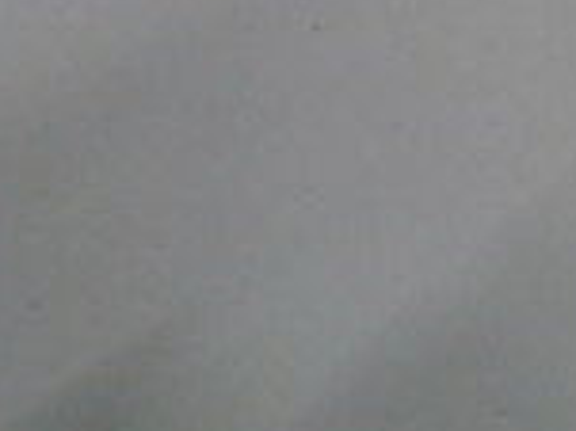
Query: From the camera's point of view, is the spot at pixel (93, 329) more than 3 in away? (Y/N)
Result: Y
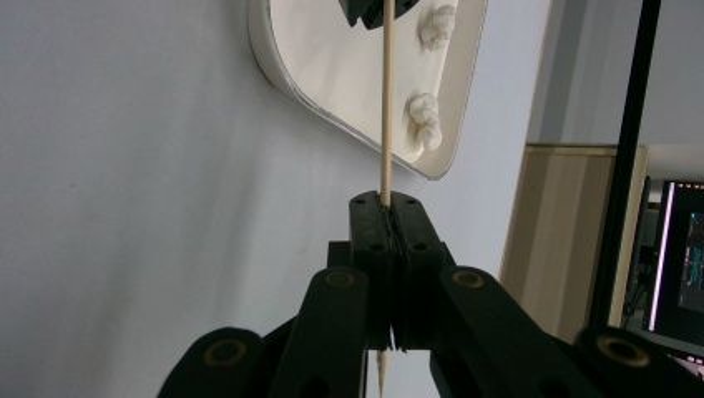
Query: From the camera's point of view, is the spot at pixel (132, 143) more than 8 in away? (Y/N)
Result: N
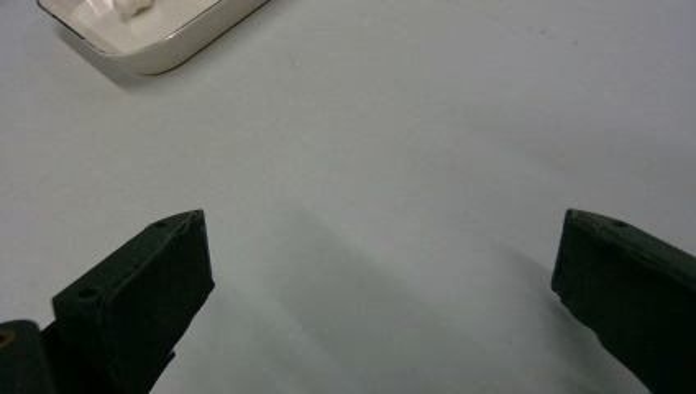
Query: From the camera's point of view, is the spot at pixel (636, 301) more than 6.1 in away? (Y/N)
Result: N
